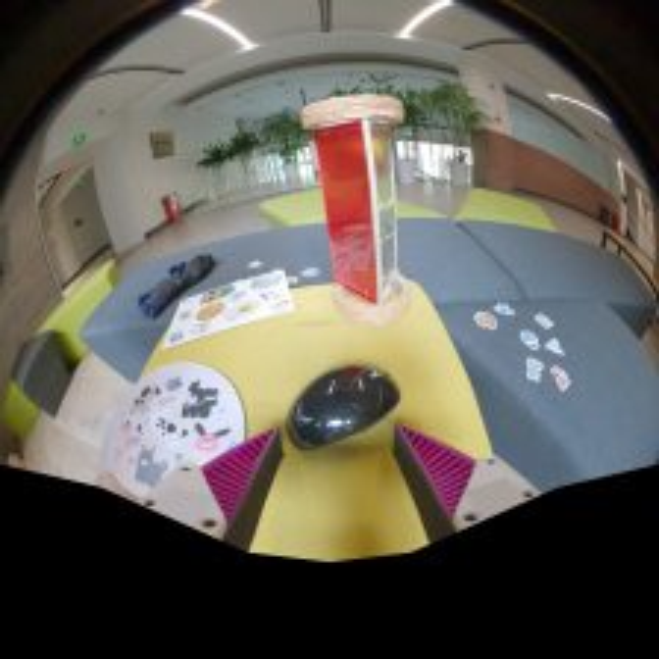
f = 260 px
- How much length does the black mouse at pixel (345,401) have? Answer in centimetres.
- approximately 9.2 cm
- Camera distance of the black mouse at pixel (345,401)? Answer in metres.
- approximately 0.191 m
